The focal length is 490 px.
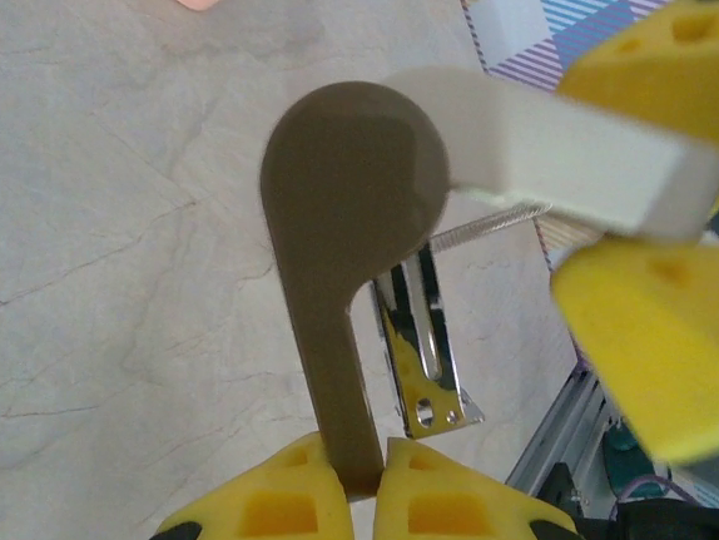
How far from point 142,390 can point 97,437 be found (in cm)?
2.5

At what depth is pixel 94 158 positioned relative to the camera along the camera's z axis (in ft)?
0.702

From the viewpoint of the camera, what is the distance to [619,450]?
0.588m

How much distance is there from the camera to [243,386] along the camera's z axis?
243 millimetres

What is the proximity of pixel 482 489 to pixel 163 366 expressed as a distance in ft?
0.587

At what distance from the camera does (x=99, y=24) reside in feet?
0.760

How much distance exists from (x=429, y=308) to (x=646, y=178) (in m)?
0.038

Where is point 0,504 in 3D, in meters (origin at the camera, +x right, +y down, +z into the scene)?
(-0.119, 0.078, 0.160)

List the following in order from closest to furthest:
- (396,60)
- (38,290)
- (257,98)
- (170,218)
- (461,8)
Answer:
(38,290), (170,218), (257,98), (396,60), (461,8)

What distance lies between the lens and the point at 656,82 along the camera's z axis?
0.352ft

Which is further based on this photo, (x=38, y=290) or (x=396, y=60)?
(x=396, y=60)

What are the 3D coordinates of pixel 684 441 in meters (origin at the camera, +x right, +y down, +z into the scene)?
(0.051, 0.027, 0.076)

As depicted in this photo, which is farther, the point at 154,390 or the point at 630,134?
the point at 154,390

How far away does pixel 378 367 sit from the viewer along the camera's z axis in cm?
32.5

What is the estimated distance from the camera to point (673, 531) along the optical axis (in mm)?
343

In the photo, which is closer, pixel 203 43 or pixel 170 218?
pixel 170 218

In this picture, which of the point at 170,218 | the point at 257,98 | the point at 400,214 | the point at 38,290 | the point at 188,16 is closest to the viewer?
the point at 400,214

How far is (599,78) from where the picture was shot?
0.361 ft

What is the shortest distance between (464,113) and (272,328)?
0.701 ft

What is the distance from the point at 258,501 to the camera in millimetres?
68

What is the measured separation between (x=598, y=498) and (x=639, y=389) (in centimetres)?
60.2

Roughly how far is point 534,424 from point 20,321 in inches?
17.73

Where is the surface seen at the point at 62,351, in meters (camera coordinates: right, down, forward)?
(-0.113, 0.031, 0.185)
